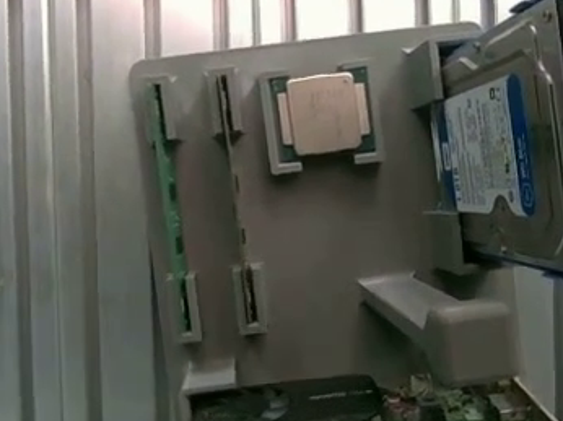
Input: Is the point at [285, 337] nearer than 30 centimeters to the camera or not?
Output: no
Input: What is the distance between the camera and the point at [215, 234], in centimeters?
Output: roughly 36.6 centimeters
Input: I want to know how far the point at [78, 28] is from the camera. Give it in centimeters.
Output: roughly 36.8 centimeters
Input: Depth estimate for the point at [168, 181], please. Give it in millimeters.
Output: roughly 346 millimeters
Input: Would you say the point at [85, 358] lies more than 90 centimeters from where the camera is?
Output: no
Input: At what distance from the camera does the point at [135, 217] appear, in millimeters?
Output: roughly 370 millimeters
